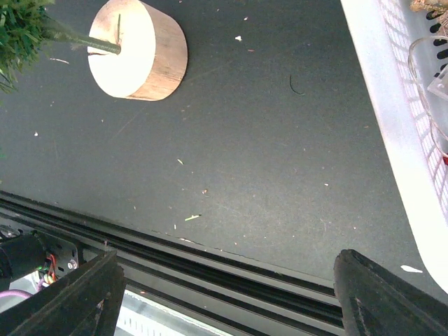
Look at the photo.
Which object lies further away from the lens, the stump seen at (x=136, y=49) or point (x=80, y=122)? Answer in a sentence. Given the stump seen at (x=136, y=49) and point (x=80, y=122), the farther one from the lens is point (x=80, y=122).
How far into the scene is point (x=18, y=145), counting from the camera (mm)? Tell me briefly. The camera is separated from point (x=18, y=145) by 468 mm.
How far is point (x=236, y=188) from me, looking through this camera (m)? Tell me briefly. The range from the camera to point (x=236, y=188) is 0.287 m.
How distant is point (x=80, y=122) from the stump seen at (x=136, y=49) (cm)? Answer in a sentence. The distance separating the stump seen at (x=136, y=49) and point (x=80, y=122) is roughly 18.3 cm.
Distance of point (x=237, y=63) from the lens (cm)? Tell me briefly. From the lens, point (x=237, y=63) is about 26.5 cm away.
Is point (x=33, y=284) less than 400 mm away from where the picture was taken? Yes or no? No.
